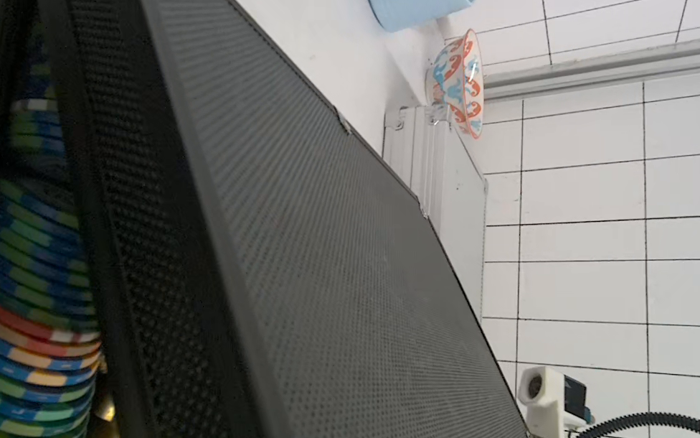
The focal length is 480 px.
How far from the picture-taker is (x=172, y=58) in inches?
4.63

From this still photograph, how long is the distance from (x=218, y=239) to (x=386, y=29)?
1.472ft

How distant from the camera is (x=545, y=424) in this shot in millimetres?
374

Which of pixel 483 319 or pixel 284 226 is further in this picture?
pixel 483 319

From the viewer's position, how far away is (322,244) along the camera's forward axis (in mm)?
150

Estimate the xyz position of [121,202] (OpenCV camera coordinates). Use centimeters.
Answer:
(-4.8, -0.3, 10.2)

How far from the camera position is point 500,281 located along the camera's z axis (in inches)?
29.14

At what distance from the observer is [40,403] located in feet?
0.463

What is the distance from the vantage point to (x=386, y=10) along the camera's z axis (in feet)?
1.559

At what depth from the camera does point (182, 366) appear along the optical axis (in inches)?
3.36

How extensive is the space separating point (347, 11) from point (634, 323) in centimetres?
53.7

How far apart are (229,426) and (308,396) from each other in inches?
0.93

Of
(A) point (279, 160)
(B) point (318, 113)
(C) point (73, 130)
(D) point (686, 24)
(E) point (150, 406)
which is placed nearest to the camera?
(E) point (150, 406)

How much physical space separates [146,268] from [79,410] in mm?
90

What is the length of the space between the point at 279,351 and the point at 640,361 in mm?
691

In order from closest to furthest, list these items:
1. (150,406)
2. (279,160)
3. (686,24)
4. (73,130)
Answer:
(150,406) → (73,130) → (279,160) → (686,24)

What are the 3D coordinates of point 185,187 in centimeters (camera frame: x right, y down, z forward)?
(-3.4, -0.6, 10.0)

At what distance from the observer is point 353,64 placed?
44.7 centimetres

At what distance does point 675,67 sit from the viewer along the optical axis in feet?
2.290

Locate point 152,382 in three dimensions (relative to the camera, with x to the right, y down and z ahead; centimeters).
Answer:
(-3.6, 2.8, 8.6)

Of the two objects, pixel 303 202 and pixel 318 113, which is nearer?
pixel 303 202

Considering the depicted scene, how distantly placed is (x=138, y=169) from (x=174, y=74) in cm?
2.5
